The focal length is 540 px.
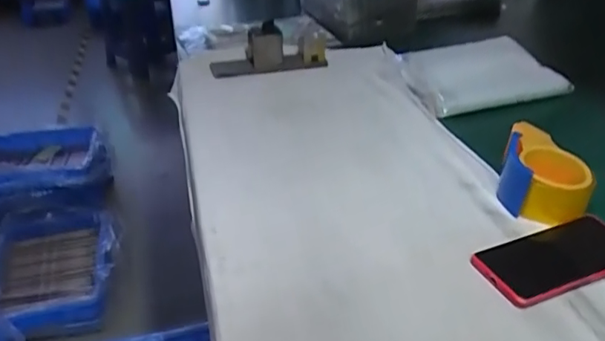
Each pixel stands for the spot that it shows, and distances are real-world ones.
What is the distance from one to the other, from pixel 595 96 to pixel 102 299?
3.961ft

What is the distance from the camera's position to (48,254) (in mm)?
1463

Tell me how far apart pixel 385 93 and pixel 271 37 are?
0.221m

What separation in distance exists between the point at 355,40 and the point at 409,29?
11.0 cm

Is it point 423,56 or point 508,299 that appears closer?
point 508,299

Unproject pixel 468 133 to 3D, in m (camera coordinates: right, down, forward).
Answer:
(0.269, -0.060, 0.877)

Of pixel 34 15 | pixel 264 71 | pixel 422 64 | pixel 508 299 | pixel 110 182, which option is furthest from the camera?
pixel 34 15

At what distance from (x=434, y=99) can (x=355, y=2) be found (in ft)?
1.144

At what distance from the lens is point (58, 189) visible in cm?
147.9

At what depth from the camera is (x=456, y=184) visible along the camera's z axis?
679 mm

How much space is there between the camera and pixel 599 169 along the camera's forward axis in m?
1.081

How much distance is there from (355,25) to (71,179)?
919mm

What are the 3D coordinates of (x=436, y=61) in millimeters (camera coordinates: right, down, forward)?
(223, -182, 901)

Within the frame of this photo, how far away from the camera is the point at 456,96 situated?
804mm

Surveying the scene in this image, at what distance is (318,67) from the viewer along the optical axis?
38.45 inches

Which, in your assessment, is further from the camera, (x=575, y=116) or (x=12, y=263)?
(x=12, y=263)

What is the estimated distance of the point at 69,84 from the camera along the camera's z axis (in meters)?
2.114

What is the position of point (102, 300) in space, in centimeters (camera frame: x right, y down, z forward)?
(-48.9, 31.8, 133.1)

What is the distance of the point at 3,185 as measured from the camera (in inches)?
58.76

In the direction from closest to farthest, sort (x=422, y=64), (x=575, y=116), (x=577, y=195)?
(x=577, y=195) → (x=422, y=64) → (x=575, y=116)

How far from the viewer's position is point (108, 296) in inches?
52.71

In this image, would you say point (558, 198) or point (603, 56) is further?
point (603, 56)

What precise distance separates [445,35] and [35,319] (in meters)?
1.166
